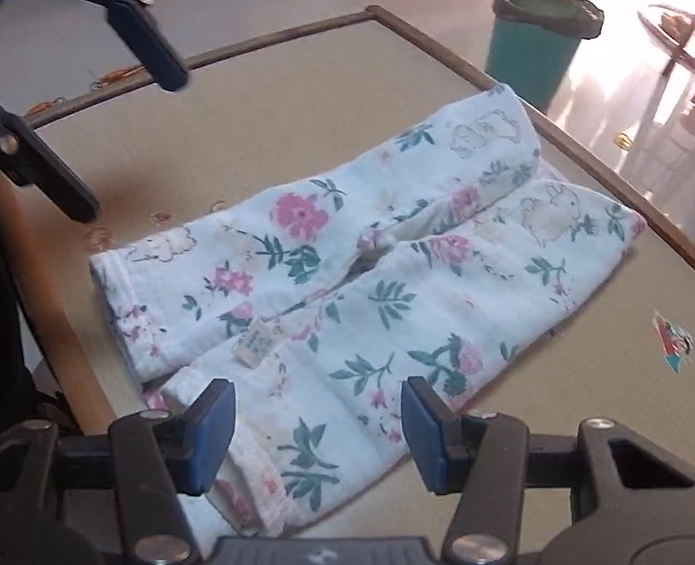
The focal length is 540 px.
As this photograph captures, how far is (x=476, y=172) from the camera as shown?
0.297 m

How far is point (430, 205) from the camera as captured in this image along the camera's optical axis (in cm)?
27.8

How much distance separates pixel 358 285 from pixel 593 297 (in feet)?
0.498

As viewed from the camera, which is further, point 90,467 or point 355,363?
point 355,363

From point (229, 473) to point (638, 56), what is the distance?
1.963 metres

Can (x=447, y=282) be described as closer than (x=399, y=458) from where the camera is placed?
No

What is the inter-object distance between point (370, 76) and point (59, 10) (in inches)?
53.94

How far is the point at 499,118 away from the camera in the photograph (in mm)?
329

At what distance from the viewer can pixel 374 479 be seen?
21.3 cm

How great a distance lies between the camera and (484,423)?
102 millimetres

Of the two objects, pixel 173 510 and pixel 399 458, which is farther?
pixel 399 458

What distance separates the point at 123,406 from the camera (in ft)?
0.717

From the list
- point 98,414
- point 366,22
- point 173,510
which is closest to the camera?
point 173,510

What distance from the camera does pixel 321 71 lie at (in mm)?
399

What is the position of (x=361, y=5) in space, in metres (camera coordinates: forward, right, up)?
(1.421, 0.048, 0.800)

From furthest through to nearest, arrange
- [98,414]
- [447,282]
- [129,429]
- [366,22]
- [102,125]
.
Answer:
[366,22], [102,125], [447,282], [98,414], [129,429]

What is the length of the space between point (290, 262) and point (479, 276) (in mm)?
95

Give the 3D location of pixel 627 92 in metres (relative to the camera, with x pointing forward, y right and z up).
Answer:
(1.388, 0.841, 0.555)

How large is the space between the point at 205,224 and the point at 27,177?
0.106m

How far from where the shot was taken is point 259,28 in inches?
49.89

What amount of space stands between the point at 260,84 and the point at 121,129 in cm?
10.9

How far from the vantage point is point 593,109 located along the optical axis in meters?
1.278

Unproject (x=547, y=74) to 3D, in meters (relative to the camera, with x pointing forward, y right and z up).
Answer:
(1.126, 0.467, 0.475)
